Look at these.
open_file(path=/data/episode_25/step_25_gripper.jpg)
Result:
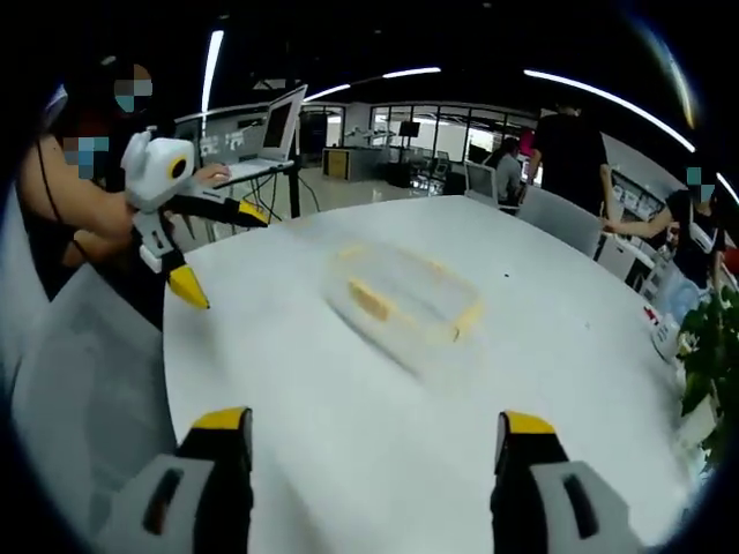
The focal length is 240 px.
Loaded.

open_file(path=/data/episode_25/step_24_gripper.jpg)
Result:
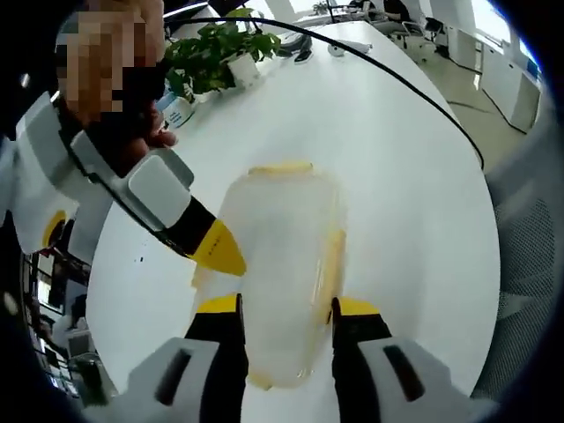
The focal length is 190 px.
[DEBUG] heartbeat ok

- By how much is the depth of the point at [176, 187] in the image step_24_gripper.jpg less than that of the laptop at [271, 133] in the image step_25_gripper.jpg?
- 56.9 cm
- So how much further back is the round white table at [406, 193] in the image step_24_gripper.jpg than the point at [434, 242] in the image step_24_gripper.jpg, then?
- 3.5 cm
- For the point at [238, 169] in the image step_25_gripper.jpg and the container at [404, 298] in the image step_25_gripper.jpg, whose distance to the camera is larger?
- The point at [238, 169] in the image step_25_gripper.jpg
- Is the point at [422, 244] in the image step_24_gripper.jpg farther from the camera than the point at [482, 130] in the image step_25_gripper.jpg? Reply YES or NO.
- NO
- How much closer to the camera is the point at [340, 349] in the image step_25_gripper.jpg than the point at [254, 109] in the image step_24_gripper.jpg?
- 11.0 cm
